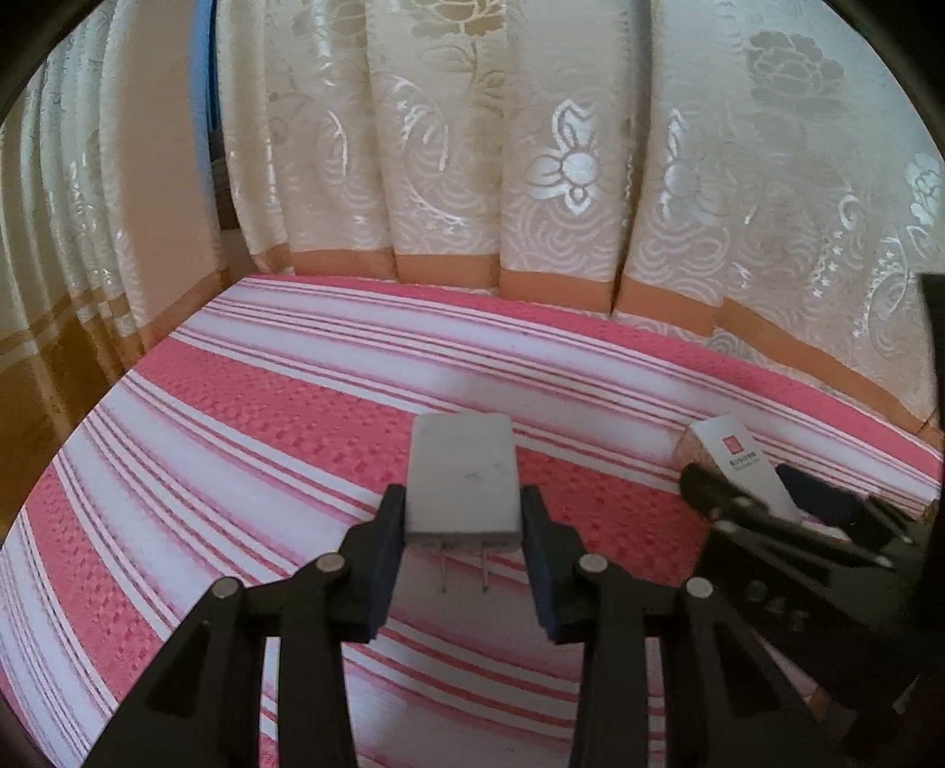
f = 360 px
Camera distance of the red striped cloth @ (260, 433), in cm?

18.3 cm from the camera.

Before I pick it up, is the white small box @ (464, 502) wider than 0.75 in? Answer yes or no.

Yes.

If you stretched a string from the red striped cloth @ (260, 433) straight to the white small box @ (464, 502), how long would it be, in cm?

Approximately 13.8 cm.

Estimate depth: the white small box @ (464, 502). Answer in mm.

It's 107 mm away.

